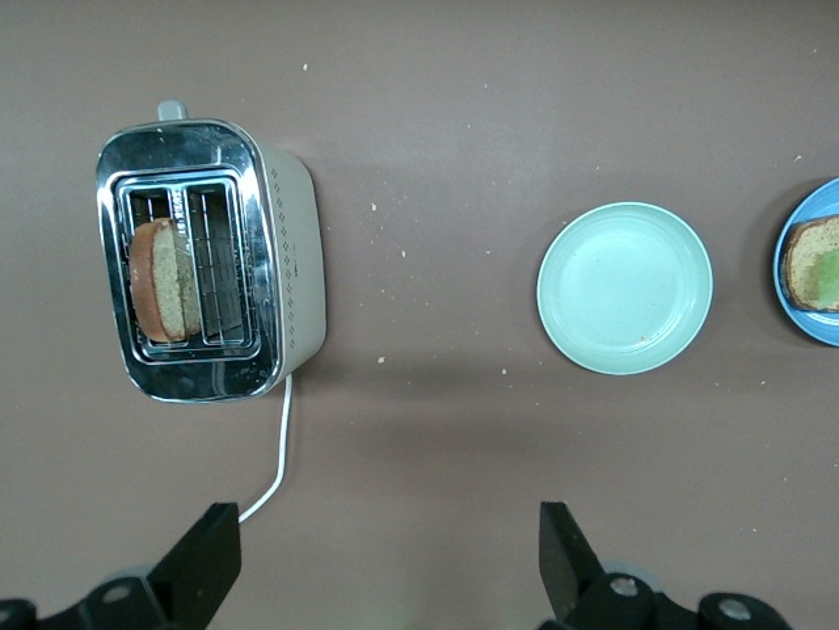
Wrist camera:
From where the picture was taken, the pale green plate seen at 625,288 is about 592 mm away.
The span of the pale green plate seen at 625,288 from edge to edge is 200 mm.
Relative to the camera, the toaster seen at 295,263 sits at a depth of 492 mm.
